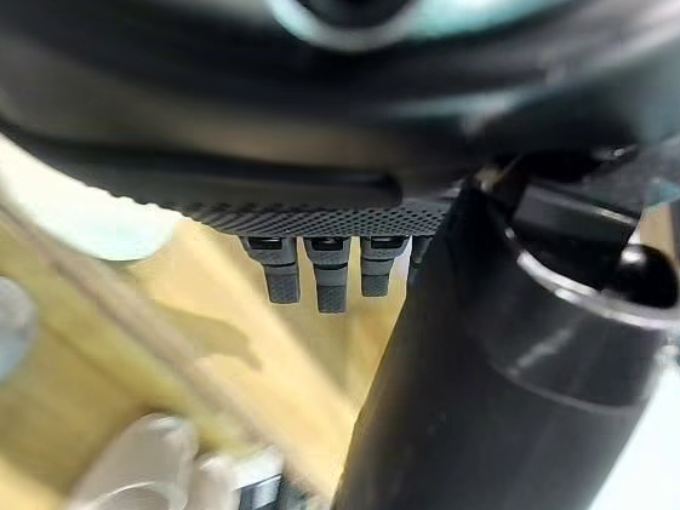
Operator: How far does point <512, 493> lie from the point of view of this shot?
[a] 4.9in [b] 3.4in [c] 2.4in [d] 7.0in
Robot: c
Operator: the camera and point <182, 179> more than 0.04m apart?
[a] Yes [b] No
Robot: a
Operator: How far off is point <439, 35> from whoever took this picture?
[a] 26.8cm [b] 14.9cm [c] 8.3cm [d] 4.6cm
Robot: d
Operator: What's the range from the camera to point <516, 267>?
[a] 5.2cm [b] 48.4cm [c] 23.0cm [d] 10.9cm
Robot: a
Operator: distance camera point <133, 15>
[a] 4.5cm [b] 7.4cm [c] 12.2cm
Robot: a
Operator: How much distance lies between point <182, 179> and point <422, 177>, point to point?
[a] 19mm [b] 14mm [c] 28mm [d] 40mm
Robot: d
